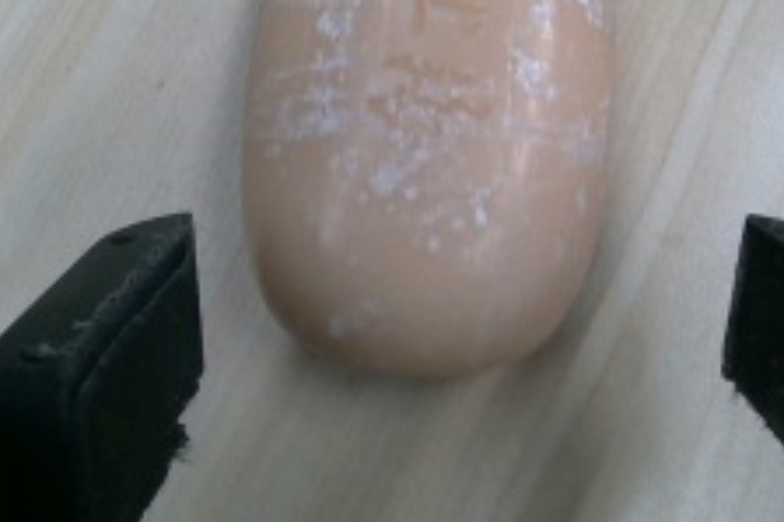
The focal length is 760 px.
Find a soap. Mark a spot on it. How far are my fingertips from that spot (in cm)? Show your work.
Where the fingertips would meet: at (464, 264), depth ≈ 11.4 cm
Soap: at (432, 82), depth ≈ 11.1 cm
Ahead = object depth - fingertip depth = 11.1 - 11.4 = -0.3 cm
Right of the fingertips ≈ -0.5 cm
Down from the fingertips ≈ -2.7 cm
Distance = sqrt(ahead^2 + right^2 + down^2) = sqrt((-0.3)^2 + (-0.5)^2 + (-2.7)^2) = 2.8 cm
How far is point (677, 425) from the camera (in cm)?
12.9
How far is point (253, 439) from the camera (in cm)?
12.9
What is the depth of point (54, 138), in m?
0.138
